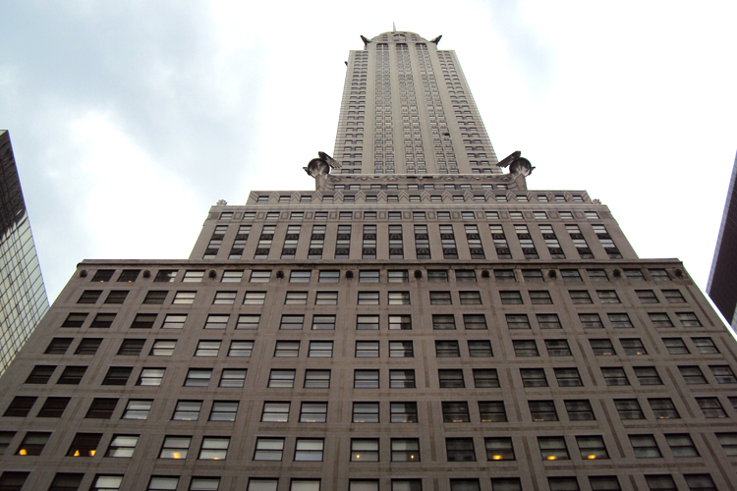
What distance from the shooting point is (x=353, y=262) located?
5091 centimetres

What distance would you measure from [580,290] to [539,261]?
482cm

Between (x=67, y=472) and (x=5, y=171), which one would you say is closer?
(x=67, y=472)

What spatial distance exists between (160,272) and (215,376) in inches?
613

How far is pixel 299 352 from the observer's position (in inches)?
1662

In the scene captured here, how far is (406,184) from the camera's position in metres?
79.8

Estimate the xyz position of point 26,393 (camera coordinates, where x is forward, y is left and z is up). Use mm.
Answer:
(39031, 27440, -11850)

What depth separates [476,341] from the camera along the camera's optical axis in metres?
43.1

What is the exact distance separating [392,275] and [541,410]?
19.0m

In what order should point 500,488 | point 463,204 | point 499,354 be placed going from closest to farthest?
point 500,488 → point 499,354 → point 463,204

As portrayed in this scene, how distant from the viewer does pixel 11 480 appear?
33844 millimetres

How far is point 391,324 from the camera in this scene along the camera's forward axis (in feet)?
146

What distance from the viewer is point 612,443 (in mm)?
35812

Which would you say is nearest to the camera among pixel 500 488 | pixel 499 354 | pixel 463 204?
pixel 500 488

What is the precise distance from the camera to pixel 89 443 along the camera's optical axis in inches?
1420

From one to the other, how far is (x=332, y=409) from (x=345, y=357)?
4.93 m

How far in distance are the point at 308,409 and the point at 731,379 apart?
1379 inches

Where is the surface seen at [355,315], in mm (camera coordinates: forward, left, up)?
(45375, 1236, -6545)

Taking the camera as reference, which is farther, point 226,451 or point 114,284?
point 114,284

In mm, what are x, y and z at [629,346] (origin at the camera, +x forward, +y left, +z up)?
(42906, -22981, -8872)

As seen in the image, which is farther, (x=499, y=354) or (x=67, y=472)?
(x=499, y=354)

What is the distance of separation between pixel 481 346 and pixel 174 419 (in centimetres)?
2591

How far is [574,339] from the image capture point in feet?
142
